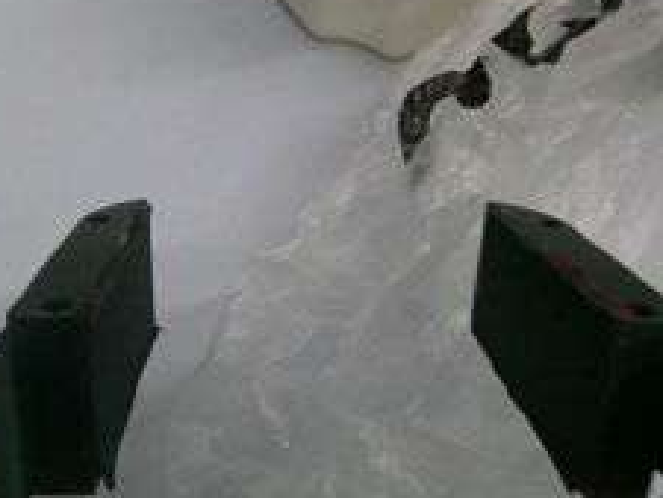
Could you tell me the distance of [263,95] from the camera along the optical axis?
0.163 m

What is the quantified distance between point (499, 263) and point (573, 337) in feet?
0.056

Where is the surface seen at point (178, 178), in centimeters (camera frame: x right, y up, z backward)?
(-3.5, 1.6, -14.3)

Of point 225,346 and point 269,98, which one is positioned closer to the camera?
point 225,346

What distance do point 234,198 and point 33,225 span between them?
0.044 m

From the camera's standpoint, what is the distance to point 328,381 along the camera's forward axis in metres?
0.119

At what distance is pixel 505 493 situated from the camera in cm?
9.3

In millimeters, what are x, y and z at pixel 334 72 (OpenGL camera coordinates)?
(1, 48, -174)

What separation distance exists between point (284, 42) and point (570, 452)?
13.5 cm

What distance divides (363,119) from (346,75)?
0.057 ft

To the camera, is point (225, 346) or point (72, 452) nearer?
point (72, 452)

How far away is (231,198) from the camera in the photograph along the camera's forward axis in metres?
0.142

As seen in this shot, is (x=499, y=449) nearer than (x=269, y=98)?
Yes

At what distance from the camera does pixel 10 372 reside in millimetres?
60

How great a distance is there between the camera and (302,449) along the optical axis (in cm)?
11.0

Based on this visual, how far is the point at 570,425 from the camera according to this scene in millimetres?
77

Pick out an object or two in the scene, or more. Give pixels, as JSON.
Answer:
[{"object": "clear bag", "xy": [452, 349]}]

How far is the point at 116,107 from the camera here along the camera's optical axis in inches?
5.97
